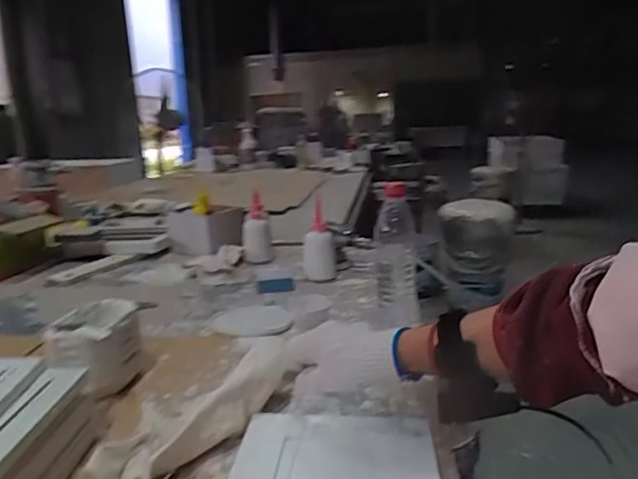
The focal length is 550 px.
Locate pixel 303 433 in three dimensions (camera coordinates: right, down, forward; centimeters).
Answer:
(-1.5, 18.6, 52.7)

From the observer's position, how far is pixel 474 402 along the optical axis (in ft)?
1.550

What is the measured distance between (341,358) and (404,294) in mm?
288

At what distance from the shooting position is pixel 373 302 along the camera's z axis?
0.933 m

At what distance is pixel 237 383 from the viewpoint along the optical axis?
1.828ft

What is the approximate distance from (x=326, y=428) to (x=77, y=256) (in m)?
0.930

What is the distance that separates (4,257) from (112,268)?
8.21 inches

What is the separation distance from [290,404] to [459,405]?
0.690 ft

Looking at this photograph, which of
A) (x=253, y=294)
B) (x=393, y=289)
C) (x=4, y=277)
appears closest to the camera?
(x=393, y=289)

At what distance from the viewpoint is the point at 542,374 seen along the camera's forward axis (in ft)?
1.340

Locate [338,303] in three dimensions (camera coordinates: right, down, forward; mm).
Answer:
(33, 109, 940)

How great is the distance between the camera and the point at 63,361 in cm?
59.8

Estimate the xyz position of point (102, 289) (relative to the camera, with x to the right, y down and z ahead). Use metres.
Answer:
(-0.401, 0.092, 1.017)

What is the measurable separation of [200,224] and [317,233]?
409mm

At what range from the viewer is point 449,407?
1.581 ft

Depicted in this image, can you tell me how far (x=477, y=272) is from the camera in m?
2.745

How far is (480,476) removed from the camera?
55.00 inches

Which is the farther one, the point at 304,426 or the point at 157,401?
the point at 157,401

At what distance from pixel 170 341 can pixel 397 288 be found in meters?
0.334

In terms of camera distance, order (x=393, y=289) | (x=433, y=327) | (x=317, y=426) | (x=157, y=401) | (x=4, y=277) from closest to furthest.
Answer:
1. (x=433, y=327)
2. (x=317, y=426)
3. (x=157, y=401)
4. (x=393, y=289)
5. (x=4, y=277)

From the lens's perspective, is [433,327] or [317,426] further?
[317,426]

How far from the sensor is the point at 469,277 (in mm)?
2780
